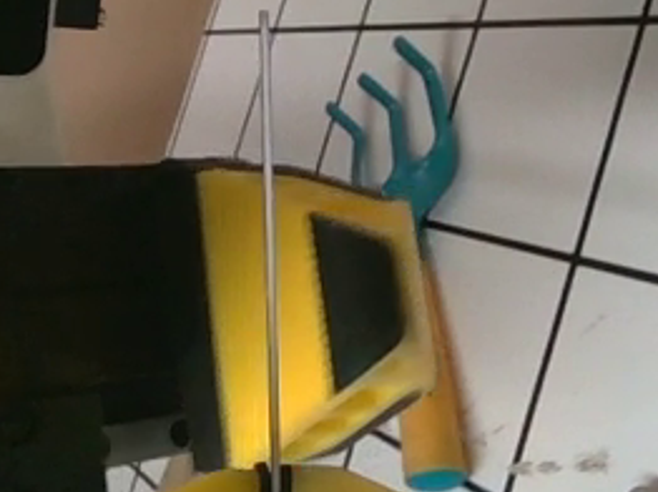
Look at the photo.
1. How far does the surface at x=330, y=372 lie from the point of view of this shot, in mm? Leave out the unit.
158
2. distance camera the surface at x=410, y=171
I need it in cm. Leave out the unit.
48.4
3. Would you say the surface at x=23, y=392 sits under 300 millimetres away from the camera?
Yep
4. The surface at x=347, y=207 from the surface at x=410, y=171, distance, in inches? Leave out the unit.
12.7
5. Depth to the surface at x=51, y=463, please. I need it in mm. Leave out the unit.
186
